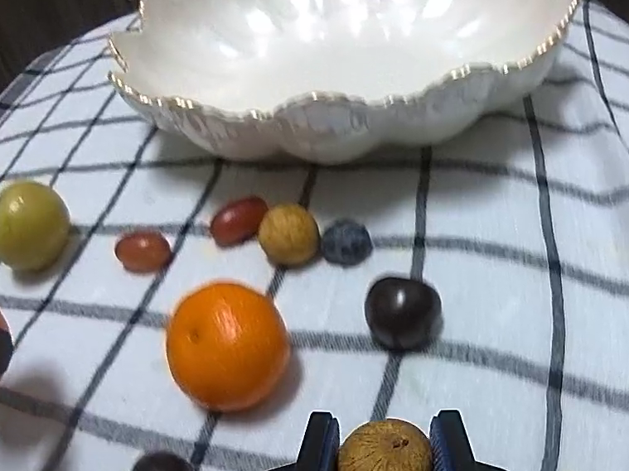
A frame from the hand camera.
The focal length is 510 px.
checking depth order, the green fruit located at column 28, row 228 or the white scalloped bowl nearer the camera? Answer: the green fruit
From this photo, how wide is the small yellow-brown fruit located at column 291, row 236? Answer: around 2.7 cm
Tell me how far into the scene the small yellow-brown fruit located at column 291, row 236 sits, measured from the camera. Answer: around 21.2 cm
